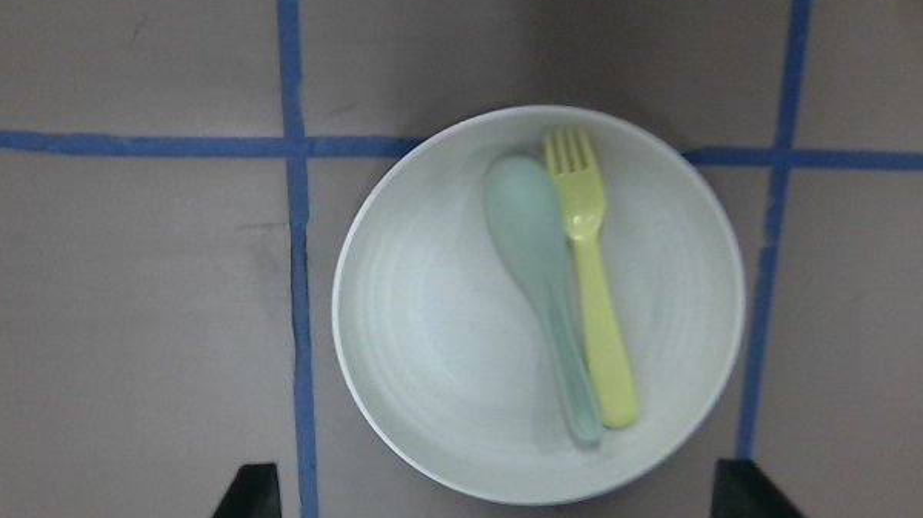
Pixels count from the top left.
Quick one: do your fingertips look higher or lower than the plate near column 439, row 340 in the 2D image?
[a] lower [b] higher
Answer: [a] lower
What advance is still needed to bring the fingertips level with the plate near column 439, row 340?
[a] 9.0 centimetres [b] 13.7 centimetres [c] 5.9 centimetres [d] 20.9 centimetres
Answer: [d] 20.9 centimetres
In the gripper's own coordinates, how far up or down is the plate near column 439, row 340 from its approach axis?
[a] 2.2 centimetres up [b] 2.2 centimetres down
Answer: [b] 2.2 centimetres down
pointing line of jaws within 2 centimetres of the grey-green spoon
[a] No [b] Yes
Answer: [a] No
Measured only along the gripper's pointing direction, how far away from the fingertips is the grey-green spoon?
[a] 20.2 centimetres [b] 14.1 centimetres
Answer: [a] 20.2 centimetres
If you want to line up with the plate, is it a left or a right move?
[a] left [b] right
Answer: [a] left
